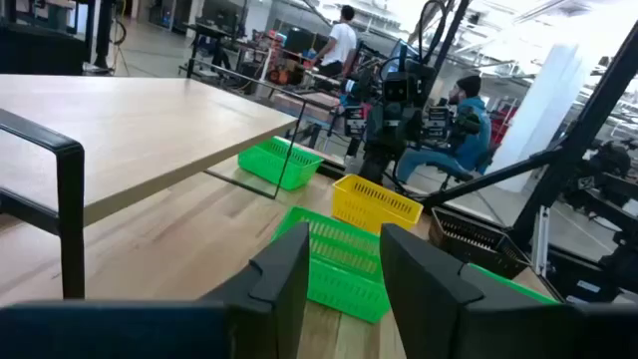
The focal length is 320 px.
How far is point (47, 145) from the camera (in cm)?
12.6
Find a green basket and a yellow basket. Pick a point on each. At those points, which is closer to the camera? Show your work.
Green basket: pixel (346, 287), depth: about 34.1 cm
Yellow basket: pixel (369, 205), depth: about 54.4 cm
Compare the depths: 34.1 < 54.4
Answer: green basket
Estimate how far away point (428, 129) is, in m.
0.57
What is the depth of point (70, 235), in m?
0.14
